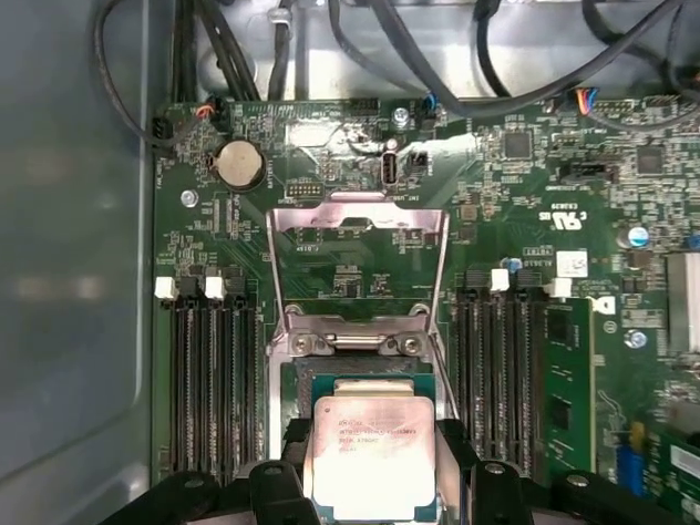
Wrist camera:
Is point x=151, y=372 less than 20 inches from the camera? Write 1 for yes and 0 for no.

1

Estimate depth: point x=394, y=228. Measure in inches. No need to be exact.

Around 8 inches.

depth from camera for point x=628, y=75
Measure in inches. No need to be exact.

Around 8 inches.

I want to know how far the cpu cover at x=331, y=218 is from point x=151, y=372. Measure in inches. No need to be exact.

My estimate is 4 inches.

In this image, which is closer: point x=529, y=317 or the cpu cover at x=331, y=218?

The cpu cover at x=331, y=218 is the nearer one.

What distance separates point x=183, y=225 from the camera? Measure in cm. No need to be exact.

I'd say 20 centimetres.

